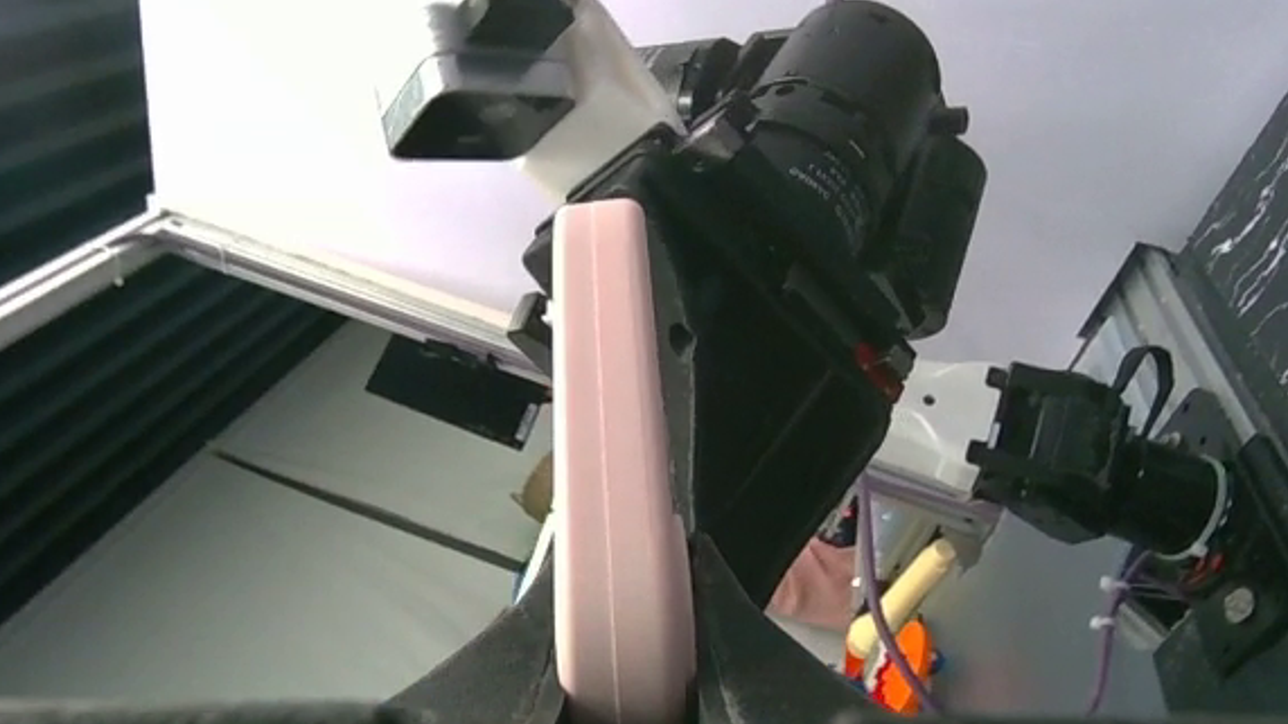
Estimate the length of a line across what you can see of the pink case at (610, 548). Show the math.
Physical size ≈ 1.3 cm
Endpoints: (557, 549), (685, 547)
Size in the image = sqrt((685 - 557)^2 + (549 - 547)^2) = 128 px
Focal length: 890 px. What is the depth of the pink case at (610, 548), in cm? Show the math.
Distance from the camera = focal length * physical size / size in the image = 890 * 1.3 / 128 = 9.0 cm
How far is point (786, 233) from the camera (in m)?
0.226
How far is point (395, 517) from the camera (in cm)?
330.8
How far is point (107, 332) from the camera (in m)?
2.919
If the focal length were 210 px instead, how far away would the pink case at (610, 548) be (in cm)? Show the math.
Distance from the camera = focal length * physical size / size in the image = 210 * 1.3 / 128 = 2.1 cm
